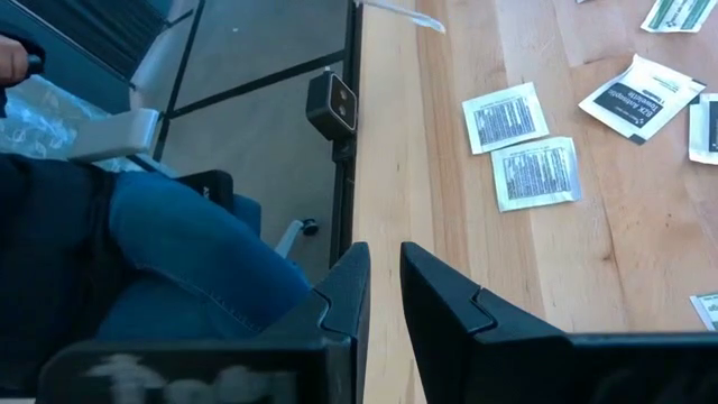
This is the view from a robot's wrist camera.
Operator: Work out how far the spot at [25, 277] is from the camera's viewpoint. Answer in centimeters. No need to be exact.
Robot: 55 cm
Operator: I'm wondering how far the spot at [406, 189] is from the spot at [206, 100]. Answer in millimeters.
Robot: 1975 mm
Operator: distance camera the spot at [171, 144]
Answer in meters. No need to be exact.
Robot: 2.00 m
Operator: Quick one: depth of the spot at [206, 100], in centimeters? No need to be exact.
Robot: 200 cm
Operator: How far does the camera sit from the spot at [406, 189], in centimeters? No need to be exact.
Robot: 31 cm
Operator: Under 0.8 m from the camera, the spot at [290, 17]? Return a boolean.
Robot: false
